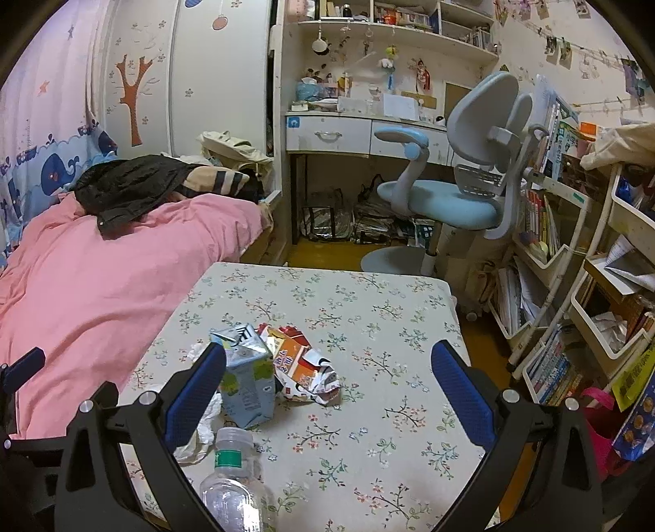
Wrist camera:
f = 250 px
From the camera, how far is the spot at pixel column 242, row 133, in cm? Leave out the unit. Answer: 106.2
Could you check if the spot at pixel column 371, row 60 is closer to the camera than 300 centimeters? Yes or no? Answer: yes
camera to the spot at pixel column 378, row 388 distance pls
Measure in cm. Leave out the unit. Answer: 30.8
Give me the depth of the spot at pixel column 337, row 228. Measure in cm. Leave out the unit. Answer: 158.2
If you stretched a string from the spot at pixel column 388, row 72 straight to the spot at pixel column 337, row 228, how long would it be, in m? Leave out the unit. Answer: 1.157
